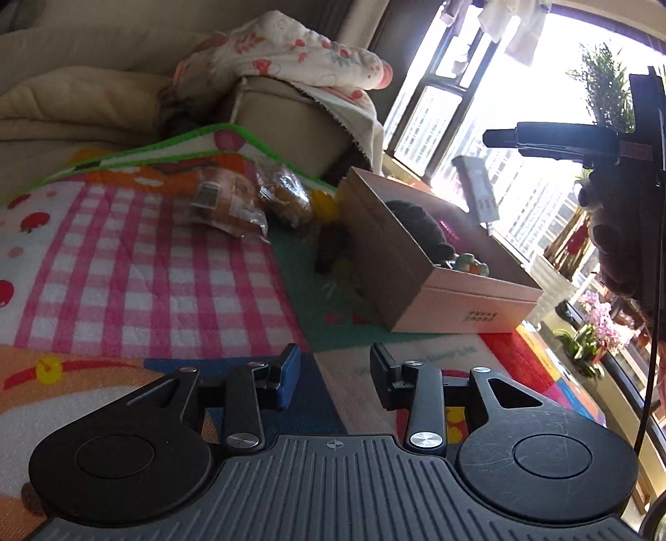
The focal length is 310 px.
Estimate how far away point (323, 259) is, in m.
0.280
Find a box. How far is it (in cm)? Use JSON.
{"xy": [415, 295], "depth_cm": 22.7}
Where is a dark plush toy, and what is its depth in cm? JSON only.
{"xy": [421, 226], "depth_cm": 29.3}
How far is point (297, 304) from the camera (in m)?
0.234
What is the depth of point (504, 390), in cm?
7.8
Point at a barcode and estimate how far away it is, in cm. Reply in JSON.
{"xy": [207, 194], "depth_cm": 23.7}
